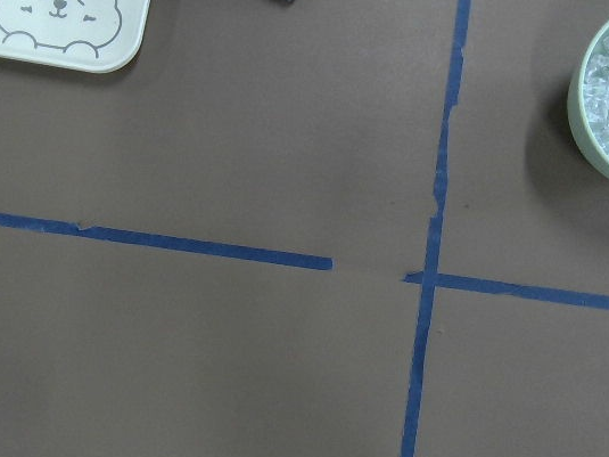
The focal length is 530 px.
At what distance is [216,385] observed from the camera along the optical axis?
38.7 centimetres

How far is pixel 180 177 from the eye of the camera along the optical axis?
0.398 meters

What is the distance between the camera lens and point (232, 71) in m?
0.403

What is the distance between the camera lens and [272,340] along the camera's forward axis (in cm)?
38.9

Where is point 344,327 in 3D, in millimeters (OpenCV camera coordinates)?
(29, 73, 390)

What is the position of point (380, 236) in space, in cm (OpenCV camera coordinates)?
(5.7, 0.6, 39.4)

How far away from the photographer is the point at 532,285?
0.392 metres

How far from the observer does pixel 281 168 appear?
1.306 feet

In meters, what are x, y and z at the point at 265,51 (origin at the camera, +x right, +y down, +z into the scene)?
(-0.030, -0.136, 0.404)

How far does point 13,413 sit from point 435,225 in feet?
1.130

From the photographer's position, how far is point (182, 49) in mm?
404

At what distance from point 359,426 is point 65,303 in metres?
0.237

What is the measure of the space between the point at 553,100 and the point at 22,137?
40.6 cm

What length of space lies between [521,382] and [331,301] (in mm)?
149

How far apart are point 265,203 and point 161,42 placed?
0.493 feet

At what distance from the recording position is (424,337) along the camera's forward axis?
1.277ft

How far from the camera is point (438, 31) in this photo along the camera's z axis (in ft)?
1.328

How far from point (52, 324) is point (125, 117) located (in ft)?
0.543
